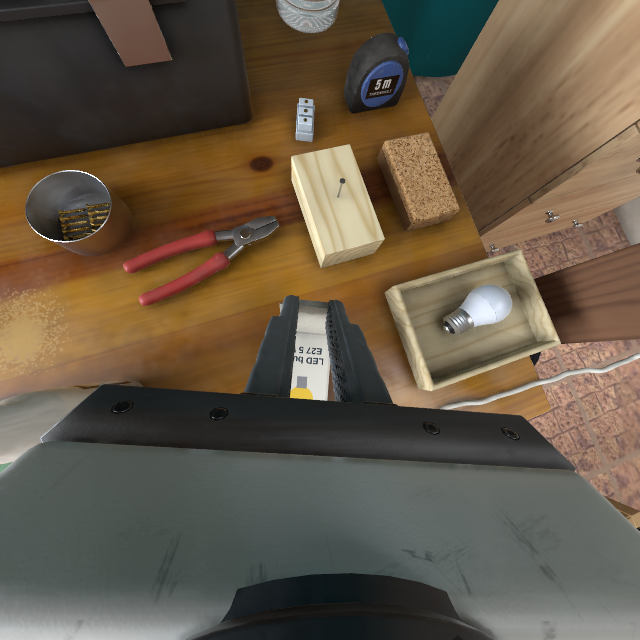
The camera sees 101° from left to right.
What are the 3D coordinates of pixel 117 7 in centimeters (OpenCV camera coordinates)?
(-15.0, -23.1, 19.3)

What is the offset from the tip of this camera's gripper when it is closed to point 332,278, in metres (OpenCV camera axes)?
(0.021, -0.043, 0.105)

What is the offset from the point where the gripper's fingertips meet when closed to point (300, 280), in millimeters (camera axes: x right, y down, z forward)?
(-17, -40, 101)

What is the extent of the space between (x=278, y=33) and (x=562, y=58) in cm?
57.0

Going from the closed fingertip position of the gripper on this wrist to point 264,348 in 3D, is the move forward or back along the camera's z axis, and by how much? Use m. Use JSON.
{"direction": "back", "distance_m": 0.086}

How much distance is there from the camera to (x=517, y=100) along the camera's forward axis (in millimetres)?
611

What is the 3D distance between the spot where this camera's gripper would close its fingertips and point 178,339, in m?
0.169

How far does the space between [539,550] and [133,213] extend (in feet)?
1.296

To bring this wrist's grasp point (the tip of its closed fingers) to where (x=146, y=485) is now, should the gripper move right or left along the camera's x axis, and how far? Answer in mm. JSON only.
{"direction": "left", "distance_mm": 27}

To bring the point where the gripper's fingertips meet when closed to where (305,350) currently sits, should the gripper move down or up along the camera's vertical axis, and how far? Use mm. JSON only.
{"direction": "down", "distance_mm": 35}

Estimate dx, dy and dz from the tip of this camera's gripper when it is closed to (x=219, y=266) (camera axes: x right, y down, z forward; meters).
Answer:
(-0.105, -0.053, 0.081)

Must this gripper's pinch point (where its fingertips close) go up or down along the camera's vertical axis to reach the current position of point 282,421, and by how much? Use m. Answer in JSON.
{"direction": "down", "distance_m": 0.033}

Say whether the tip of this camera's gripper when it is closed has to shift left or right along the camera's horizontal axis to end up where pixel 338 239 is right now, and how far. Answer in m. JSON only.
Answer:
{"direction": "right", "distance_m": 0.026}

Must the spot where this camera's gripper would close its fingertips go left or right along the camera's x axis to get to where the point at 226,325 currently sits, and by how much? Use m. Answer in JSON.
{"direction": "left", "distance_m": 0.099}

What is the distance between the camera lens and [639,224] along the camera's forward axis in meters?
1.264

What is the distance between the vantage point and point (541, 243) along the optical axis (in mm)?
1260

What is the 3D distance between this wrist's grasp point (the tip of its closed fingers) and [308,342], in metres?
0.049

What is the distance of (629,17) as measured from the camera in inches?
16.59

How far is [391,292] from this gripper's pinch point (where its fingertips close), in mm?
128

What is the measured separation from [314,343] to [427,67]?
171.2cm
